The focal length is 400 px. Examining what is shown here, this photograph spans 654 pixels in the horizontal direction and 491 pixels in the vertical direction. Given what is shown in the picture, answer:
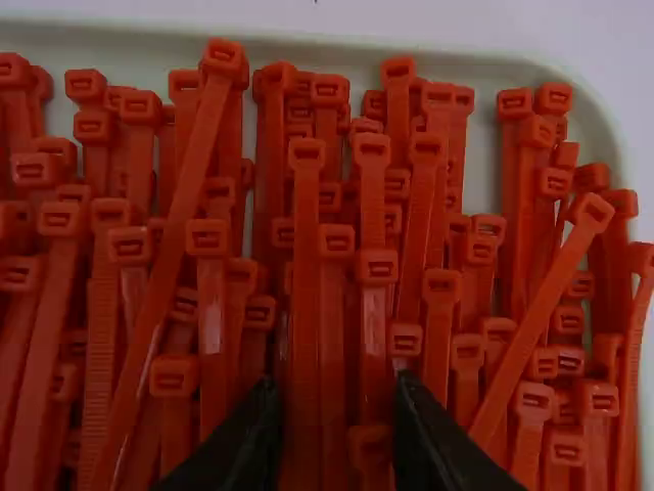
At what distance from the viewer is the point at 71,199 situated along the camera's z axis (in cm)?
9.5

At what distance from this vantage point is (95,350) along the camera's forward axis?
88mm

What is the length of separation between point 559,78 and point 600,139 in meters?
0.022

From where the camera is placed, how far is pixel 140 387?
86 millimetres

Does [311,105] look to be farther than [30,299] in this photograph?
Yes

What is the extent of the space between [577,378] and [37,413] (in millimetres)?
128

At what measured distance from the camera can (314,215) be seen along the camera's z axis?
0.097 m

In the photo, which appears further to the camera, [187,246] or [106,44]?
[106,44]

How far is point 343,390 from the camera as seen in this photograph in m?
0.092

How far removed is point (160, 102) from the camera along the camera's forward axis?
4.09 inches

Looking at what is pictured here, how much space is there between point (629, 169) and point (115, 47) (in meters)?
0.150

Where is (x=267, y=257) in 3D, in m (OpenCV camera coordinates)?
(-0.018, 0.002, 0.103)

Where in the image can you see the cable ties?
[308,257]

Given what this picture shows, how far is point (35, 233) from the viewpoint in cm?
9.3

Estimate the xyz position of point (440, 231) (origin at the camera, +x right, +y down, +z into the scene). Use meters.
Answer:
(0.028, -0.005, 0.105)

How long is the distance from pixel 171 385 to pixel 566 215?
0.350 ft

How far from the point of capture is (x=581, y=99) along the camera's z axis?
0.384ft
